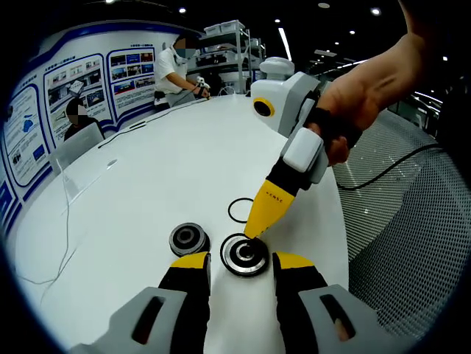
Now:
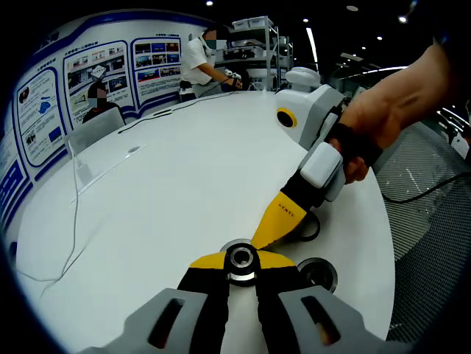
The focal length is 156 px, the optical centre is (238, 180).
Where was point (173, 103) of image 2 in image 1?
[149, 114]
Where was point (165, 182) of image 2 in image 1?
[139, 187]
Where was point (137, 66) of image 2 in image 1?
[113, 78]
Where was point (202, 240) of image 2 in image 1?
[165, 228]
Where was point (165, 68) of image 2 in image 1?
[140, 79]
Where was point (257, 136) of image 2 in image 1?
[218, 140]
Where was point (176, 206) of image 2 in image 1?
[147, 205]
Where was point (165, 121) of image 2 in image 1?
[143, 132]
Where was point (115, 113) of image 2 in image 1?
[94, 129]
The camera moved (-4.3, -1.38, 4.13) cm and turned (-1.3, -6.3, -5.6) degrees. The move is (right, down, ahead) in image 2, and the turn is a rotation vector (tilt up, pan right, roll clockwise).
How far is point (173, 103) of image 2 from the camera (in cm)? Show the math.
Match in image 1: (149, 114)
Lens distortion: too large to triangulate
Estimated depth ≈ 218.0 cm
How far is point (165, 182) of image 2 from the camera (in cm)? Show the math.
Match in image 1: (139, 187)
Lens distortion: too large to triangulate
Estimated depth ≈ 24.0 cm
